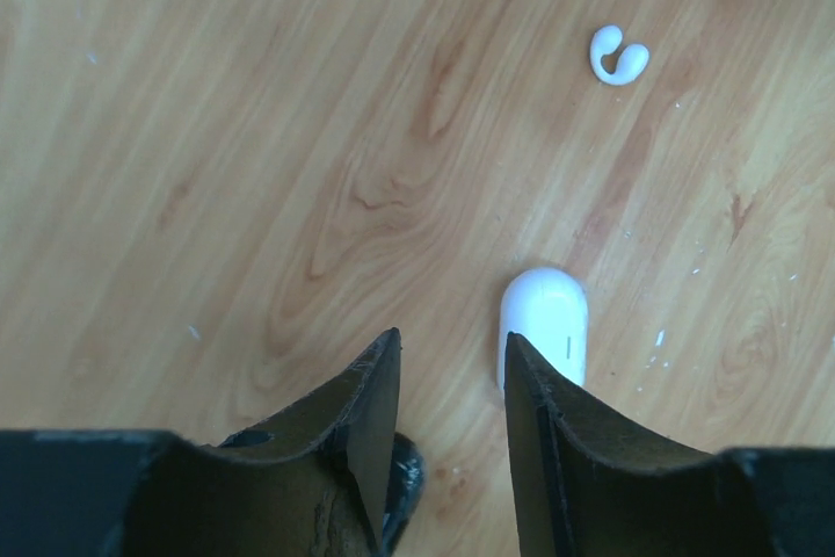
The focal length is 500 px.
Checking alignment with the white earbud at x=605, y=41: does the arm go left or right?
Right

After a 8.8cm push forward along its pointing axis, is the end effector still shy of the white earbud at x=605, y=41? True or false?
True

